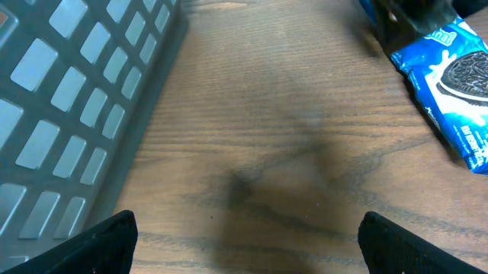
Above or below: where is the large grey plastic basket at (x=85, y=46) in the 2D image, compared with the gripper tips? above
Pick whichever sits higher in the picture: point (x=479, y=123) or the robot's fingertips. point (x=479, y=123)
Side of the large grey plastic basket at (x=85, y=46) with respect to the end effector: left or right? left
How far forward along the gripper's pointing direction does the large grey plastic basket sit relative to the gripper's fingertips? 3.4 inches
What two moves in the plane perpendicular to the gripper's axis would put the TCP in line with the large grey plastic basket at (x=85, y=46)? 3.8 inches left, 2.2 inches up
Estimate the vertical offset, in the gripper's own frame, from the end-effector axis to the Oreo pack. 1.7 inches up
